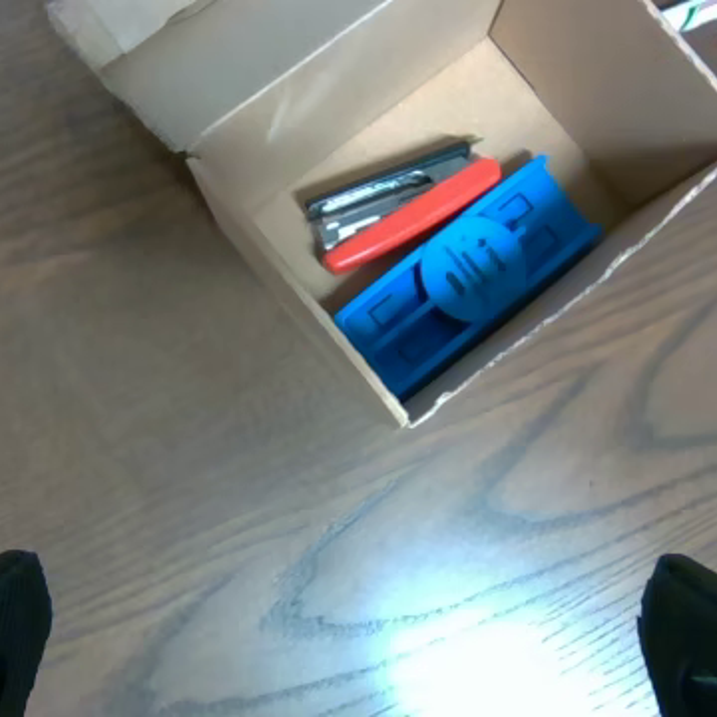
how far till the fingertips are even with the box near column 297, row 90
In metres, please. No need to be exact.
About 0.22 m, forward only.
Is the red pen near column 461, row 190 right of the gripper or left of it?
I'm going with right.
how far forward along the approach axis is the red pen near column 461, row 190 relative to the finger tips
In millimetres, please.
266 mm forward.
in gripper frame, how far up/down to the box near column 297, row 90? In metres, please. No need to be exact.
Move 0.06 m up.
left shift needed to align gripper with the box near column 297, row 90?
yes
